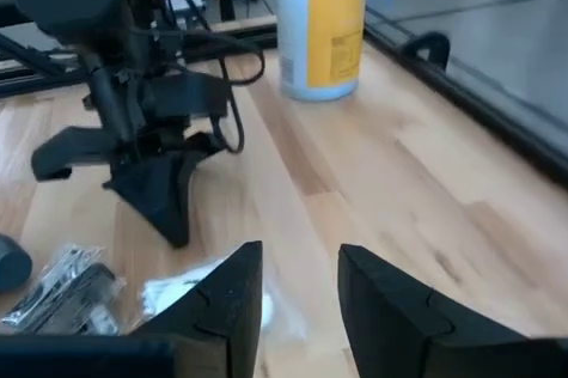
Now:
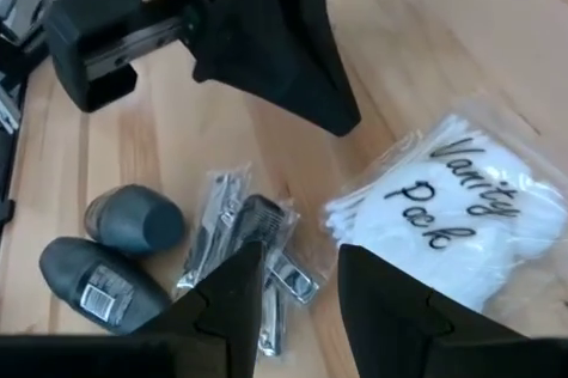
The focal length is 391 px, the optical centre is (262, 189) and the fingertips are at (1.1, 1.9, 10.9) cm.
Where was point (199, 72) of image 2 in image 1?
[108, 184]
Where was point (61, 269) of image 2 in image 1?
out of view
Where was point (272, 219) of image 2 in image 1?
[105, 283]
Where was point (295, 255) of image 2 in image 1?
[112, 311]
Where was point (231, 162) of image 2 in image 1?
[87, 242]
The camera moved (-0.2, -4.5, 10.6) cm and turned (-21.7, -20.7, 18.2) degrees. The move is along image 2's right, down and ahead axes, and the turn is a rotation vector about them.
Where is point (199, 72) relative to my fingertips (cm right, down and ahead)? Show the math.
Match in image 1: (108, 184)
Lens distortion: too large to triangulate
Estimated depth ≈ 18.8 cm
Right of the camera = (x - centre x) * depth / focal length = (199 - 262) * 18.8 / 391 = -3.0 cm
Down from the camera = (y - centre y) * depth / focal length = (72 - 189) * 18.8 / 391 = -5.6 cm
From the fingertips = (right, down, depth) - fingertips = (-3.0, -5.6, 18.8) - (1.1, 1.9, 10.9) = (-4.1, -7.5, 7.9) cm
Between the fingers? no
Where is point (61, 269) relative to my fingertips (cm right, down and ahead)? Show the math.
Match in image 1: out of view, so can't triangulate
Estimated depth ≈ 25.8 cm
Right of the camera = (x - centre x) * depth / focal length = (61 - 262) * 25.8 / 391 = -13.3 cm
Down from the camera = (y - centre y) * depth / focal length = (269 - 189) * 25.8 / 391 = 5.3 cm
From the fingertips = (right, down, depth) - fingertips = (-13.3, 5.3, 25.8) - (1.1, 1.9, 10.9) = (-14.4, 3.4, 14.9) cm
Between the fingers? no
